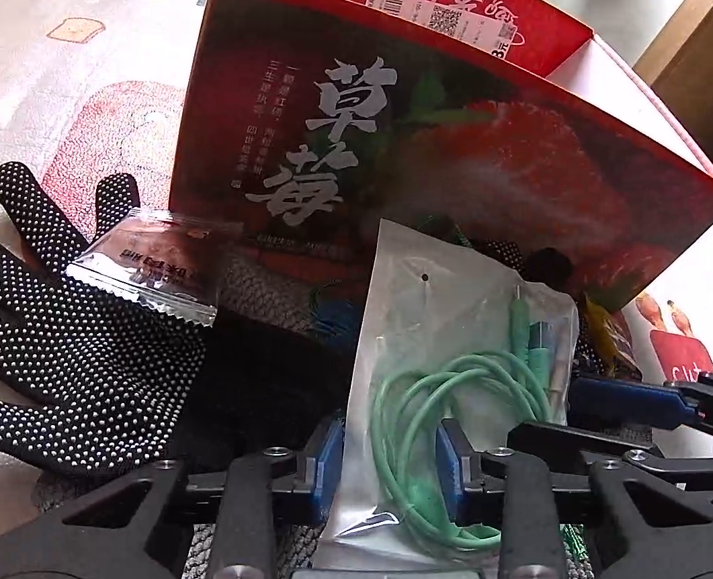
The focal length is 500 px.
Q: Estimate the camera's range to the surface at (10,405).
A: 13.8 centimeters.
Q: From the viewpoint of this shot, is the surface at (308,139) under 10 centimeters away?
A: No.
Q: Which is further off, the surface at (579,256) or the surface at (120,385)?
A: The surface at (579,256).
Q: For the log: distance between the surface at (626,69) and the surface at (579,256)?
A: 19.8 centimeters.
